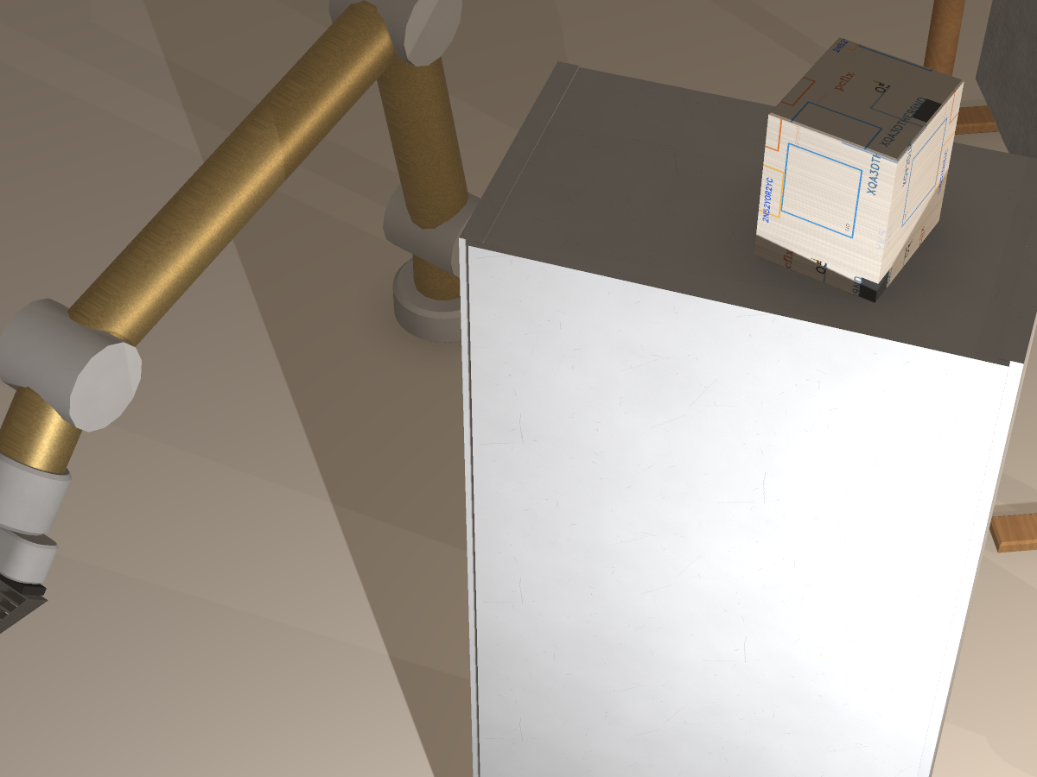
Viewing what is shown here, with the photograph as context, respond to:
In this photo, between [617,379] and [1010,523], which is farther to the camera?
[1010,523]

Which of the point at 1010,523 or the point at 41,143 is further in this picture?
the point at 41,143

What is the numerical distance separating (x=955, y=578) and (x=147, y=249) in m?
0.647

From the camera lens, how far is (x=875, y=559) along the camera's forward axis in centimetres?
106.5

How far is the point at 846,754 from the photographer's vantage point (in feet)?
3.870

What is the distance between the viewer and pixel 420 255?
174.7 centimetres

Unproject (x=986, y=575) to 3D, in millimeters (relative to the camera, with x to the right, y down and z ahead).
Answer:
(356, 143, 1610)

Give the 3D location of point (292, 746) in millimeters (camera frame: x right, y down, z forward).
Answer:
(-160, 254, 1497)

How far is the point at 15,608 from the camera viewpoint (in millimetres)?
1445

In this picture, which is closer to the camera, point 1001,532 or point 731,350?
point 731,350

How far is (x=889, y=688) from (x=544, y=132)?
0.349 m

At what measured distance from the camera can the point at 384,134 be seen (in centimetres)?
200.3

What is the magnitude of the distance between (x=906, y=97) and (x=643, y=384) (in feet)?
0.626

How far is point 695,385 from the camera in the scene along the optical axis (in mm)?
1025

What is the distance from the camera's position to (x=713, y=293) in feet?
3.238

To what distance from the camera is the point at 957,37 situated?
192.6 cm

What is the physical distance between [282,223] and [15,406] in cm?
52.0
